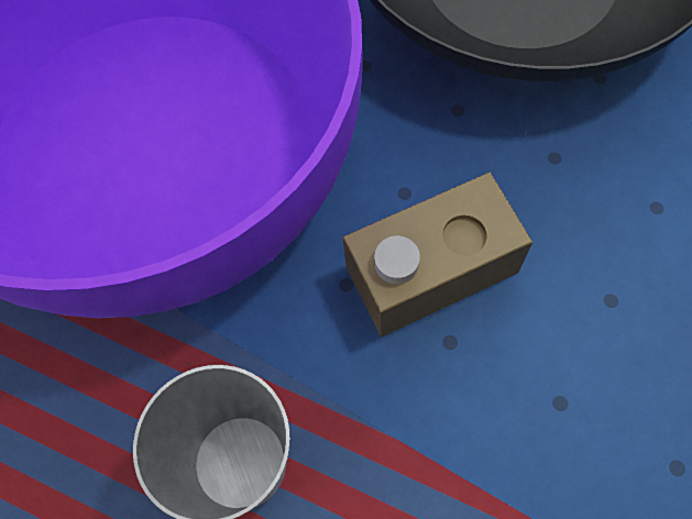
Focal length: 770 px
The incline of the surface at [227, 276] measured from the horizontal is 82°.
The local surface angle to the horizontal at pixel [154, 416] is 82°.
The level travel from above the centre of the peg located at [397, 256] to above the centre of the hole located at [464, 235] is 30 mm.
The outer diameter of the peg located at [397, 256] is 17 mm.
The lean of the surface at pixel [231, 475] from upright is 90°.
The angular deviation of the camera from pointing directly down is 22°.
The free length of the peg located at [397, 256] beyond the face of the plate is 7 mm.
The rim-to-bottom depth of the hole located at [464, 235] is 4 mm.
